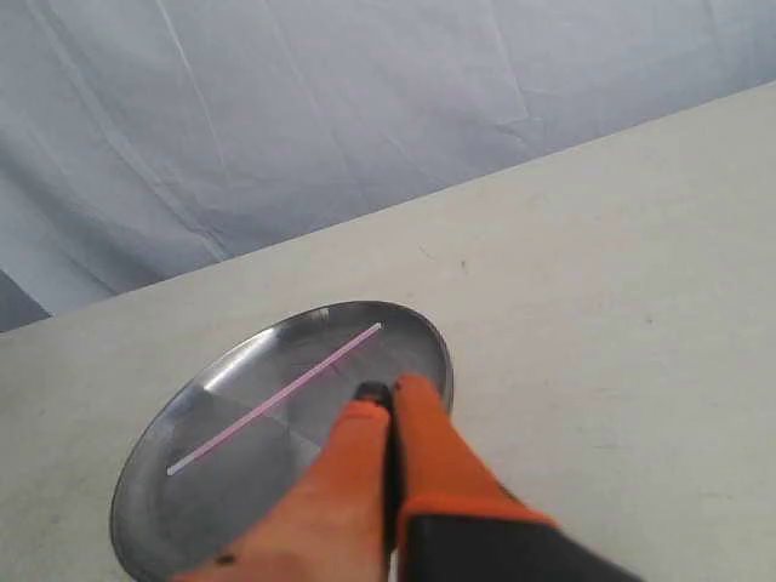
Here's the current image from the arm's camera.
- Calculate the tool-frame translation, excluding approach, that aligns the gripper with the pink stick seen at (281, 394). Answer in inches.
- 3.2 inches left; 7.3 inches down
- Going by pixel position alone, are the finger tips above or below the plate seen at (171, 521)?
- above
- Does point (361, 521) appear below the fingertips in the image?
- yes
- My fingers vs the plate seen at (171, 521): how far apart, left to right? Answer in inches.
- 5.6 inches left
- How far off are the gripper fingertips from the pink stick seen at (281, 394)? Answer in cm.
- 36.8 centimetres
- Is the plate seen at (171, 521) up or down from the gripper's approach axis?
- down
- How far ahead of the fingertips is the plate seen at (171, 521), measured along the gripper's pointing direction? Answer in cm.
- 22.0 centimetres
